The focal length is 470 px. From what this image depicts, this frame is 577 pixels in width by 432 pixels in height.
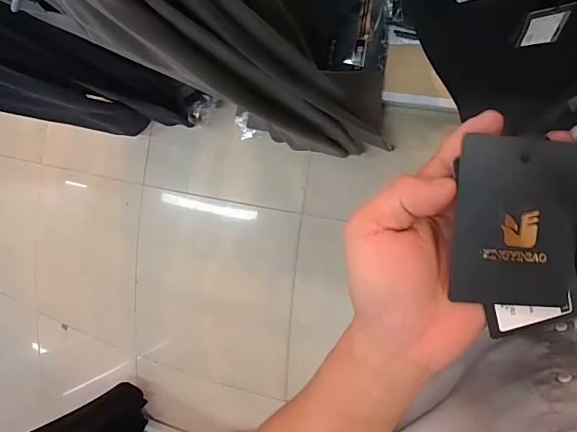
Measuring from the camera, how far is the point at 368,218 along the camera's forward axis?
220mm

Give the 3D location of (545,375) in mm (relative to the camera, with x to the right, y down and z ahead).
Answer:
(175, 119, 283)

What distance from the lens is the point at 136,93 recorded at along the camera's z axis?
4.076 feet

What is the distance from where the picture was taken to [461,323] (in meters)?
0.218

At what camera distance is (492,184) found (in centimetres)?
20.0

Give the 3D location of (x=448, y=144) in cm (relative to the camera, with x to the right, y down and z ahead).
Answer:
(7.6, -3.5, 21.3)

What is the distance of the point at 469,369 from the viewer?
31.1cm

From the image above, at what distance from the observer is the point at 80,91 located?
1.192 m

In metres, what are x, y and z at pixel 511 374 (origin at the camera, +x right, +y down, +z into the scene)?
(0.153, 0.118, 0.296)

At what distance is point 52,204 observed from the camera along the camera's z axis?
6.214 ft

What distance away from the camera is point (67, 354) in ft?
8.381

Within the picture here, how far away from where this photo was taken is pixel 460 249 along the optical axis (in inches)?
8.37
